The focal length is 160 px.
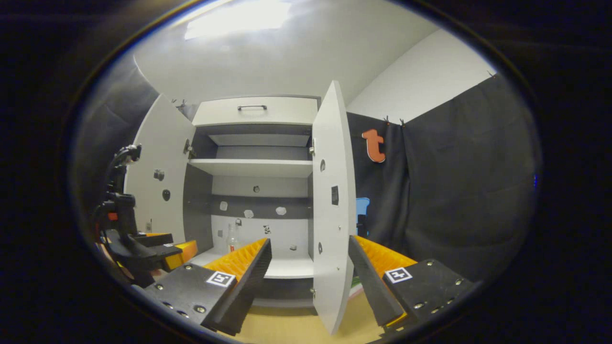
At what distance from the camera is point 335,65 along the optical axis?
148.2 centimetres

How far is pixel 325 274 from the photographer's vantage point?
11.74 inches

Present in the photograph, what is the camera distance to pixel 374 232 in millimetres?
851

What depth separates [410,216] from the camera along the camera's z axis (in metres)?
0.898

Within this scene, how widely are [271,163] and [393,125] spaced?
118.0cm

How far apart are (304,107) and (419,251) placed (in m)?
1.191

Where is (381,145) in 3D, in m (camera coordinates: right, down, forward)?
(0.551, -0.249, 1.021)

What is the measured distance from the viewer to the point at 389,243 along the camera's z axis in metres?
0.853

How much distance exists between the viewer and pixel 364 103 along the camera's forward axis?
6.130 feet

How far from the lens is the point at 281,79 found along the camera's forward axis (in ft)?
5.739

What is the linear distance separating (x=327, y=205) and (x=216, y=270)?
27.6cm

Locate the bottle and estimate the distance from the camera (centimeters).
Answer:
[233,239], 56.0 centimeters

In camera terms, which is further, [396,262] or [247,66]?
[247,66]

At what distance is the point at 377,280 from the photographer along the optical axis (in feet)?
0.216

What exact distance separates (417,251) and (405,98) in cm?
156.7

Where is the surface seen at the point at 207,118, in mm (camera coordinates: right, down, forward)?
(-381, -248, 460)

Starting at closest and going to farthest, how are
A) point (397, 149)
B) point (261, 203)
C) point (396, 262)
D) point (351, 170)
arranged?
point (396, 262)
point (351, 170)
point (261, 203)
point (397, 149)

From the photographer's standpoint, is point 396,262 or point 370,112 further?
point 370,112
